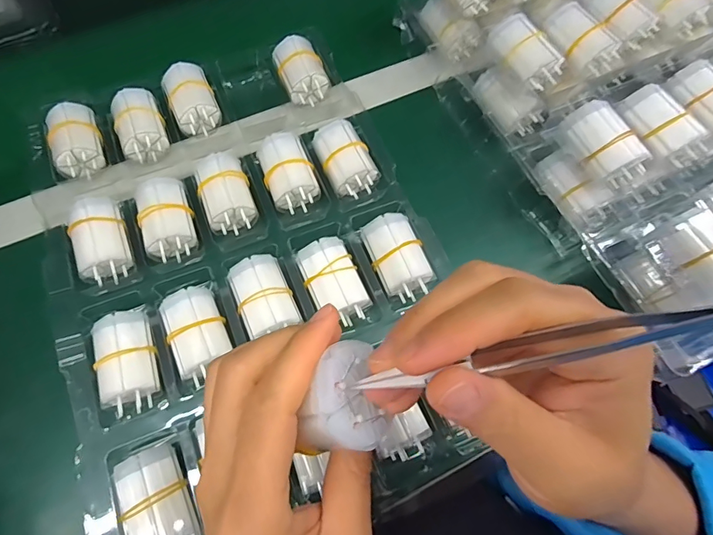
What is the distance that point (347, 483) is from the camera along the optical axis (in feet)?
0.586

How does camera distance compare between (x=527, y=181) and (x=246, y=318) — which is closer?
(x=246, y=318)

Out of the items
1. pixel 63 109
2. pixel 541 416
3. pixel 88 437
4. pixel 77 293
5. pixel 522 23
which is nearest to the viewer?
pixel 541 416

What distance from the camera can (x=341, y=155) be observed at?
1.137 feet

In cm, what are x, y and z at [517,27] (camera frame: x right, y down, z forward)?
(12.9, -19.8, 36.6)

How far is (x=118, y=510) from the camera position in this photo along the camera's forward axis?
248 millimetres

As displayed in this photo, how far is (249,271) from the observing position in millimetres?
304

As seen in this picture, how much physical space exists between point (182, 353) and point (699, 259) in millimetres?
343

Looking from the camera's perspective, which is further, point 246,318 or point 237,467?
point 246,318

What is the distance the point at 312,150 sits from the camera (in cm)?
36.6

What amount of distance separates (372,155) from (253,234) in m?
0.121

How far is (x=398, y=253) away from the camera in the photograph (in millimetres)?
324

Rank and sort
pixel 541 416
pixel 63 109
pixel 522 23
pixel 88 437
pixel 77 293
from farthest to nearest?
pixel 522 23, pixel 63 109, pixel 77 293, pixel 88 437, pixel 541 416

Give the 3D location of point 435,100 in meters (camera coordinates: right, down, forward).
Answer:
(0.073, -0.160, 0.420)

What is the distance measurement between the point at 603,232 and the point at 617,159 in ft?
0.184

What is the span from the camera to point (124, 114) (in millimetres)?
334

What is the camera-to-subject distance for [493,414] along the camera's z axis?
14.2 centimetres

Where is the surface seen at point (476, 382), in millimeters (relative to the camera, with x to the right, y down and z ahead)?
(35, 34, 140)

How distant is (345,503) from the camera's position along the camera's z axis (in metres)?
0.175

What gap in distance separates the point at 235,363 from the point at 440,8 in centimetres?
39.7

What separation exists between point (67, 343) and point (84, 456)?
73 millimetres

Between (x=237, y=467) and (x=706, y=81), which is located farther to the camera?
(x=706, y=81)

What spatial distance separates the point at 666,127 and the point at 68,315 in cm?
45.7
